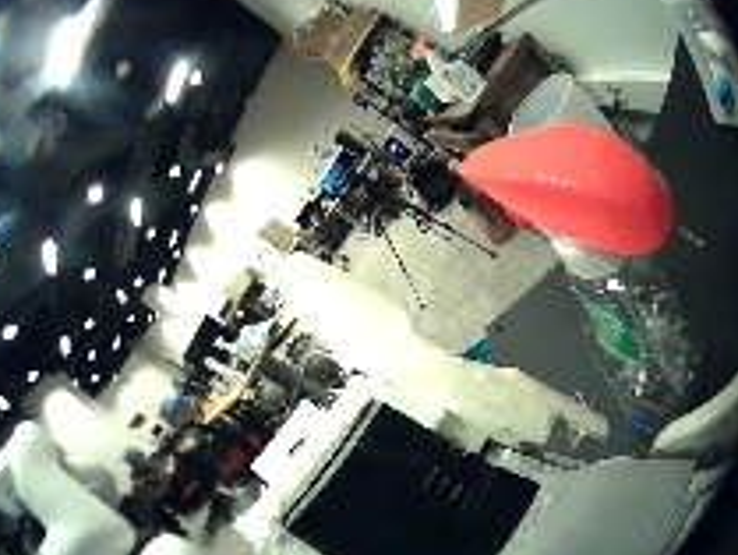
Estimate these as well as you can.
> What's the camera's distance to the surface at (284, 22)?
2953 millimetres.
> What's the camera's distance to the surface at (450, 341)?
1656 millimetres.
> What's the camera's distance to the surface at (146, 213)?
3905 millimetres.
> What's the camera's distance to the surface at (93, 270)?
3182 millimetres.
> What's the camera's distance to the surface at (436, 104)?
1211 millimetres.
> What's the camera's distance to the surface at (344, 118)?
4907 millimetres.
